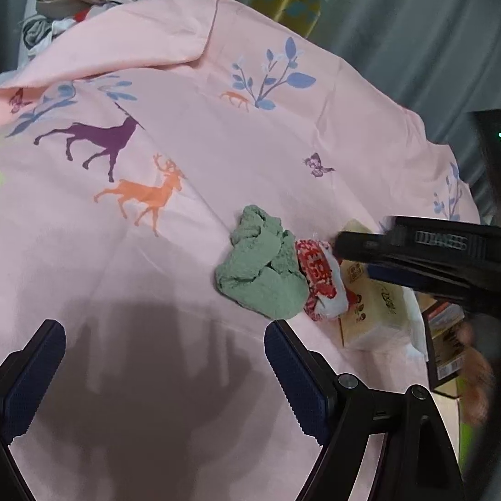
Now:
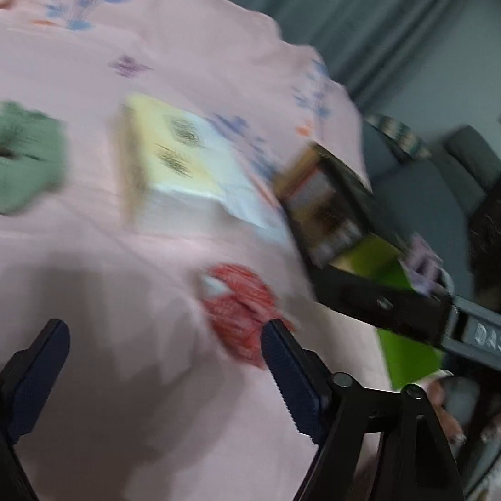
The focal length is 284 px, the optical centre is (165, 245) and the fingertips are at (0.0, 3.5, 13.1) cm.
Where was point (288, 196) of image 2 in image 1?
[428, 314]
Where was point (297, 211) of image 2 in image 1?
[432, 328]
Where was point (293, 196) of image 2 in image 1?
[432, 315]
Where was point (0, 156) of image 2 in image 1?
[273, 270]
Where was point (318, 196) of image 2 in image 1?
[451, 319]
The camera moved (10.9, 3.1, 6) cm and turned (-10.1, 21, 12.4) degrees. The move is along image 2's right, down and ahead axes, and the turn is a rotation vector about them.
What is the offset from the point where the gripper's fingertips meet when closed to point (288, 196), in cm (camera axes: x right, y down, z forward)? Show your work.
Same point in image 1: (428, 314)
Lens distortion: too large to triangulate
Depth by eye ≈ 32.7 cm
Right of the camera ≈ 15.4 cm
Down from the camera ≈ -6.1 cm
Offset = (right, down, depth) − fingertips = (15.4, -6.1, 32.7) − (0.0, 3.5, 13.1) = (15.4, -9.6, 19.6) cm
Would the fingertips close on that exact spot? no
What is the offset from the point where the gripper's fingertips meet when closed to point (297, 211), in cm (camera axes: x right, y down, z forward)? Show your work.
Same point in image 1: (432, 328)
Lens distortion: too large to triangulate
Depth by eye ≈ 31.0 cm
Right of the camera ≈ 15.7 cm
Down from the camera ≈ -4.0 cm
Offset = (right, down, depth) − fingertips = (15.7, -4.0, 31.0) − (0.0, 3.5, 13.1) = (15.7, -7.5, 17.9) cm
Would the fingertips close on that exact spot? no
